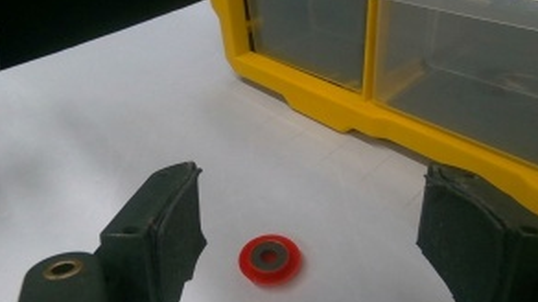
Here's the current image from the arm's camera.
[request] How wide should I open the fingers to get around the red disc, in centimeters?
[reply] Somewhere near 2.9 cm.
[request] Where along the depth axis is the red disc, counting from the camera, in centimeters?
[reply] Estimated at 19.2 cm.
